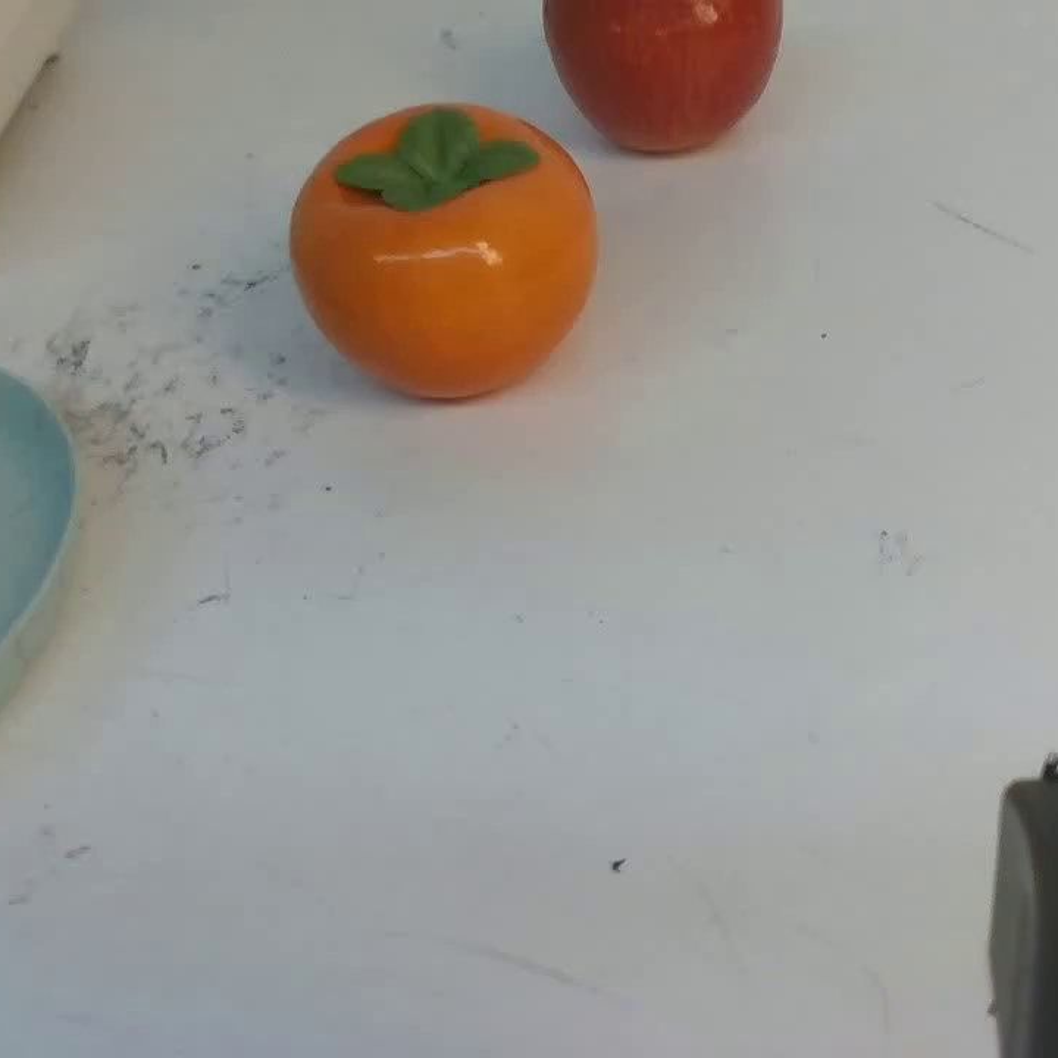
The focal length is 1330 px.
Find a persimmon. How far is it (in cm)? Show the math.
Location: (444, 218)
Opposite edges: (291, 252), (595, 252)
Size in pixels = 595 - 291 = 304 px
Real size ≈ 7.9 cm
Depth = focal length · real size / size in pixels = 1330 · 7.9 / 304 = 34.6 cm
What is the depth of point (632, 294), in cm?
41.0
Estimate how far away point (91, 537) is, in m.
0.340
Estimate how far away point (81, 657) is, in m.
0.309
